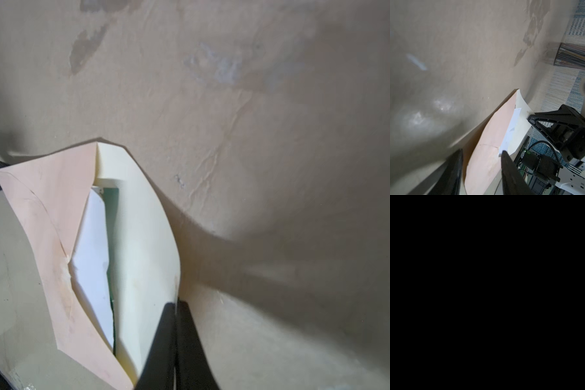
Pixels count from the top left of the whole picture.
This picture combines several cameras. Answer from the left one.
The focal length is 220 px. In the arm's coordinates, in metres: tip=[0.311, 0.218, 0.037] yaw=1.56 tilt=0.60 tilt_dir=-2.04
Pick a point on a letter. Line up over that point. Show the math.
Letter: pixel (92, 257)
Where the gripper would land: (195, 289)
Offset right in the picture ~ -0.075 m
Offset up in the picture ~ -0.001 m
Picture right, in the arm's axes = (cos(yaw), sin(yaw)) = (cos(1.56), sin(1.56)) = (0.011, 1.000)
Picture up, in the arm's axes = (-sin(yaw), cos(yaw)) = (-1.000, 0.011)
Move = offset right * picture right + offset up * picture up = -0.075 * (0.011, 1.000) + (-0.001) * (-1.000, 0.011) = (0.000, -0.075) m
New position = tip + move = (0.311, 0.218) + (0.000, -0.075) = (0.311, 0.143) m
Length of the move = sqrt(0.000**2 + (-0.075)**2) = 0.075 m
Lined up before moving (within 0.02 m)? 0.075 >= 0.02, so no
